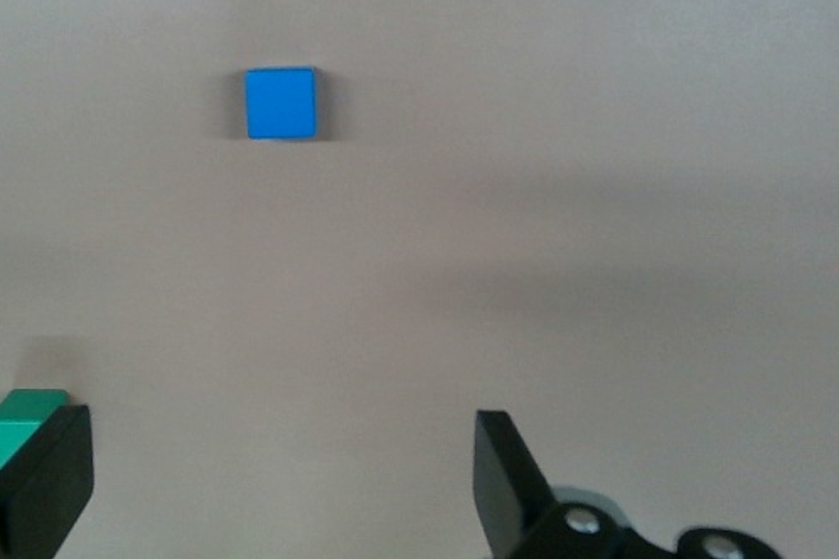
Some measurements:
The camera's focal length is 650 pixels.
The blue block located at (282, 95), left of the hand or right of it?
Left
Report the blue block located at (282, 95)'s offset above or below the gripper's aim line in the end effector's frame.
91 mm up
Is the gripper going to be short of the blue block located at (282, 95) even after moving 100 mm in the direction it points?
Yep
